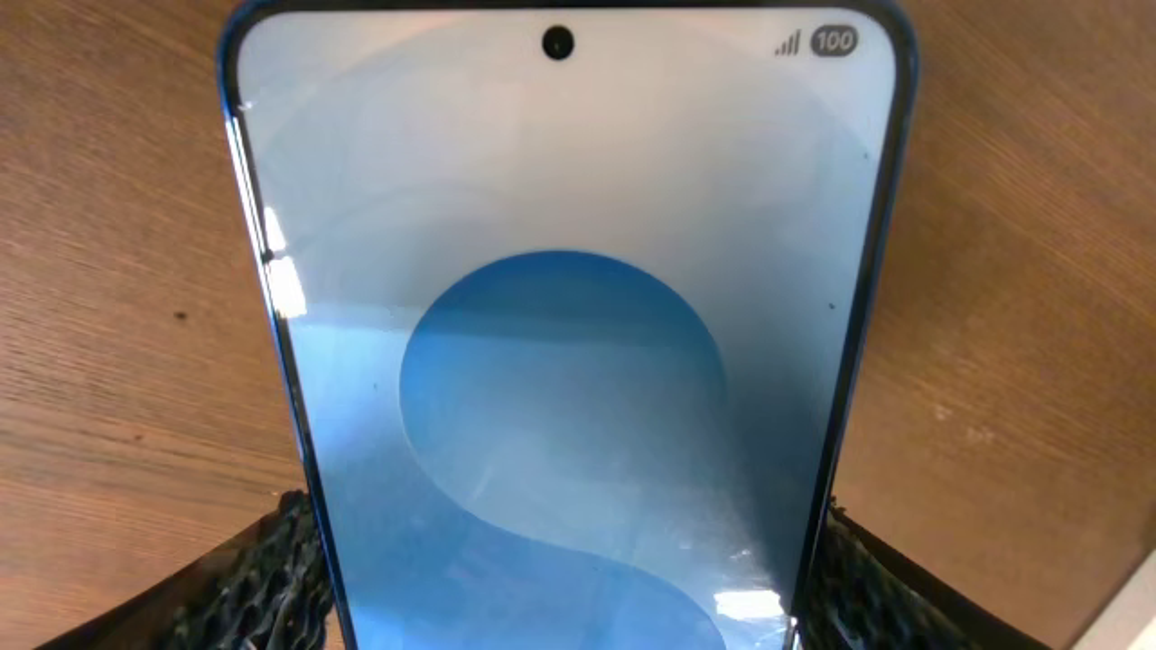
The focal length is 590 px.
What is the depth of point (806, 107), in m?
0.063
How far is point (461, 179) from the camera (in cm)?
6.7
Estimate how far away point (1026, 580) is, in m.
0.406
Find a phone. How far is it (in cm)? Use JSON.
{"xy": [568, 186], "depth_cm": 6.7}
